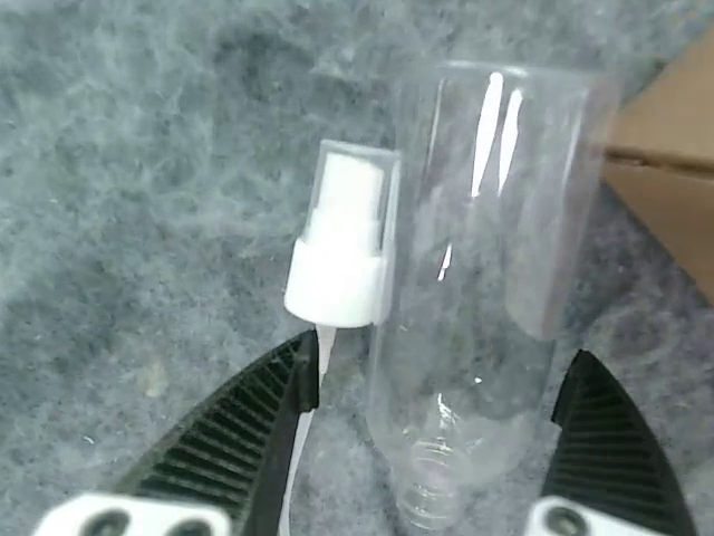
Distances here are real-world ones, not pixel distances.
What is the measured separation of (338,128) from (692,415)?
0.496 ft

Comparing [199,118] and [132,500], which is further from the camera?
[199,118]

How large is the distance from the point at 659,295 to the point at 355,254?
0.10 m

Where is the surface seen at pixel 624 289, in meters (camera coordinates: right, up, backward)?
(0.081, -0.007, -0.160)

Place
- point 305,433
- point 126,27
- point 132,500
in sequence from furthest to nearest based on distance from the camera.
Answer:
1. point 305,433
2. point 126,27
3. point 132,500

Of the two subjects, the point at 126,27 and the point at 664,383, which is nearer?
the point at 126,27

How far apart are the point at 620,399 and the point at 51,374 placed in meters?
0.15

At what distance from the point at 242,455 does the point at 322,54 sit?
100 millimetres

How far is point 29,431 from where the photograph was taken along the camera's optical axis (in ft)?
0.50

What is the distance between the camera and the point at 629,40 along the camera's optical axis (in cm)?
14.1

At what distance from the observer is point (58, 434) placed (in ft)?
0.50

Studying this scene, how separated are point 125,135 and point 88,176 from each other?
0.60 inches

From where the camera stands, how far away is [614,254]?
0.16m

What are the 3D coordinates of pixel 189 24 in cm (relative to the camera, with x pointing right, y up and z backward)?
(-4.5, 6.2, -12.8)

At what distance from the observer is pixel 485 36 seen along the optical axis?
13.7 cm

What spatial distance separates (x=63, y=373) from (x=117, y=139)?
2.79 inches

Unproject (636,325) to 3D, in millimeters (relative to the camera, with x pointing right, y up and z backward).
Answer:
(87, -18, -163)

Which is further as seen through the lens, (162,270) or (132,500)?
(162,270)

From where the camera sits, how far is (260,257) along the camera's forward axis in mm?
145

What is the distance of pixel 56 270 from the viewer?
142mm

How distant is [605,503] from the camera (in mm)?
81

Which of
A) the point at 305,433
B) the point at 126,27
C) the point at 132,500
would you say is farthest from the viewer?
the point at 305,433

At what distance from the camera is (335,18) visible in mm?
132
